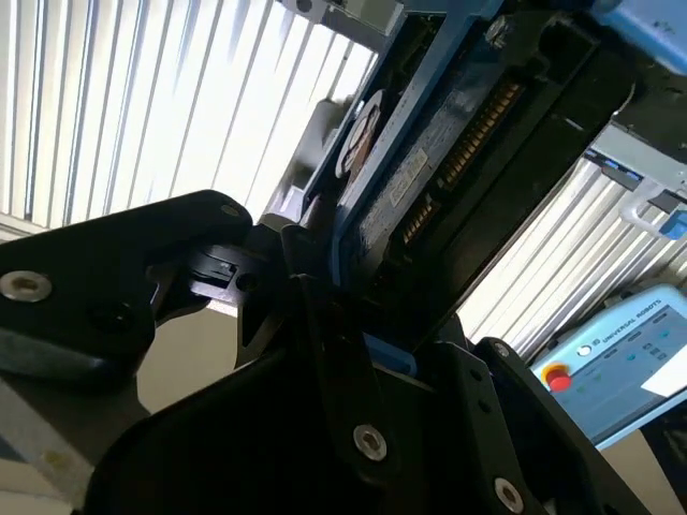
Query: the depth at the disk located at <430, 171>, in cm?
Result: 10.0
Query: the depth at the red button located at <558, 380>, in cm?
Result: 53.3
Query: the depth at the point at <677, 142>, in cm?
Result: 29.3
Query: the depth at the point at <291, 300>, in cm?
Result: 9.5
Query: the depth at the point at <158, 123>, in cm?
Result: 42.4
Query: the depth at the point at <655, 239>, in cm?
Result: 49.1
